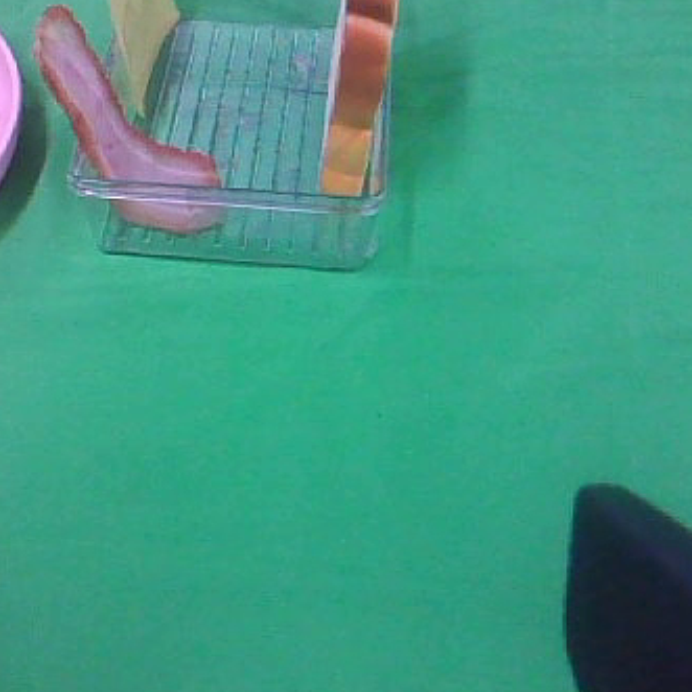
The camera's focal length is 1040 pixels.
Input: In this image, is the tray at pixel 241,235 less than 0.8 m from the tips of the fingers?
1) No
2) Yes
Output: 2
